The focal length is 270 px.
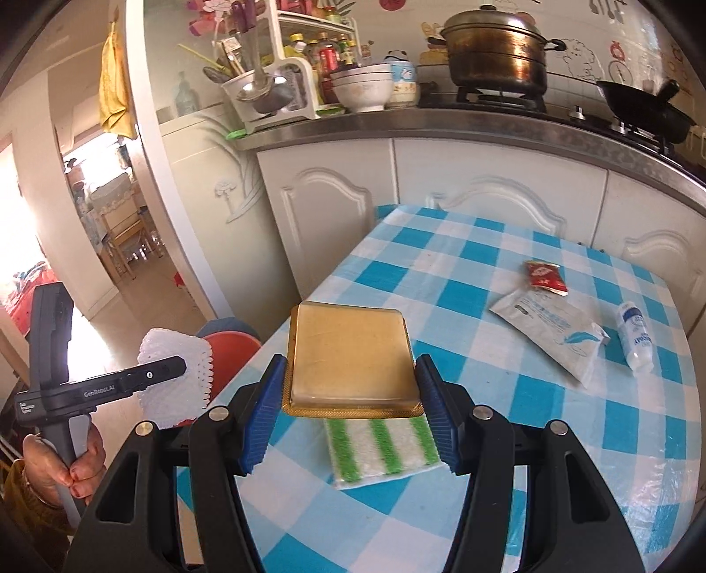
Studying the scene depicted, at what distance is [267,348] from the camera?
29.3 centimetres

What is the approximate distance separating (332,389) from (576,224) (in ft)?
1.67

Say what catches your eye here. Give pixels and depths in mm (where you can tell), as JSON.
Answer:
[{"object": "bubble wrap", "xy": [178, 382], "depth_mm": 195}, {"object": "flat gold tray", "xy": [349, 357], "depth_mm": 119}, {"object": "green-striped sponge cloth", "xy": [380, 450], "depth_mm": 173}, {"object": "blue-checked table", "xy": [486, 273], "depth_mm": 342}, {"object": "pot", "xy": [494, 44]}, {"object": "small white bottle", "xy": [636, 340]}]

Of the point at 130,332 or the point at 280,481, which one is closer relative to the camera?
the point at 280,481

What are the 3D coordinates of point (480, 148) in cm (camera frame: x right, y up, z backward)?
(21.7, 24.8, -38.7)

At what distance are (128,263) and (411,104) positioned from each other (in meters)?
3.06

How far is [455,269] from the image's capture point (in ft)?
1.18

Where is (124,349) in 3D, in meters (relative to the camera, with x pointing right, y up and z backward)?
(-1.443, -0.364, -1.216)

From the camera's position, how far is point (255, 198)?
2.588 feet

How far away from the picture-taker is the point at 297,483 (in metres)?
0.18

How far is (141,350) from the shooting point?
0.19m

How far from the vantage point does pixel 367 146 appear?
496mm

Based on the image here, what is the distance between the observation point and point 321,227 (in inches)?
27.83

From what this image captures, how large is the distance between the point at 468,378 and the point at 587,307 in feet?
0.70

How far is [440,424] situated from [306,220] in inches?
27.58

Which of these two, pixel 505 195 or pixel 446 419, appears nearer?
pixel 446 419

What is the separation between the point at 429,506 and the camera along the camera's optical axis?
0.15 m

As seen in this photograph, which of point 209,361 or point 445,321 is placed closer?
point 209,361
